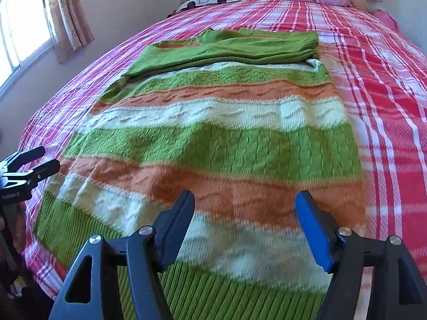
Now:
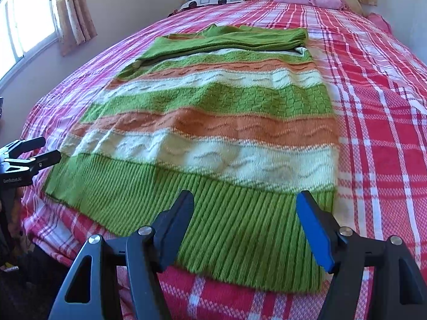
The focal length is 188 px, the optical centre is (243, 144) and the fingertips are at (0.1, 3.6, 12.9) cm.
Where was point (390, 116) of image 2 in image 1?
[424, 164]
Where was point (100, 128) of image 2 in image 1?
[78, 173]
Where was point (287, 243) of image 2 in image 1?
out of view
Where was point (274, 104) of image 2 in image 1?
[283, 160]
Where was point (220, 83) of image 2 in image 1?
[210, 123]
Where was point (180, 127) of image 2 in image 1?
[158, 194]
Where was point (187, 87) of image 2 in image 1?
[170, 125]
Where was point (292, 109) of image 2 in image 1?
[308, 169]
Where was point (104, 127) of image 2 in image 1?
[82, 173]
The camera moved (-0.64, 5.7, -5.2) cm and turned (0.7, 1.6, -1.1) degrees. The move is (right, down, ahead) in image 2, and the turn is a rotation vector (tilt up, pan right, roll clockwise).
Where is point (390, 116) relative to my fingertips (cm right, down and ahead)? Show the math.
Match in image 1: (424, 164)
Lens distortion: too large to triangulate
Depth by eye ≈ 16.8 cm
Right of the camera ≈ 17.2 cm
Down from the camera ≈ -3.3 cm
From the fingertips = (right, down, depth) − fingertips = (17.2, -3.3, 16.8) − (0.1, 3.6, 12.9) = (17.1, -6.9, 3.9) cm
Between the fingers? no
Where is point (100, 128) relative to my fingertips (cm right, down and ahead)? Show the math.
Match in image 1: (78, 173)
Lens distortion: too large to triangulate
Depth by eye ≈ 20.9 cm
Right of the camera ≈ -20.4 cm
Down from the camera ≈ -2.2 cm
From the fingertips = (right, down, depth) − fingertips = (-20.4, -2.2, 20.9) − (0.1, 3.6, 12.9) = (-20.5, -5.8, 8.0) cm
Between the fingers? no
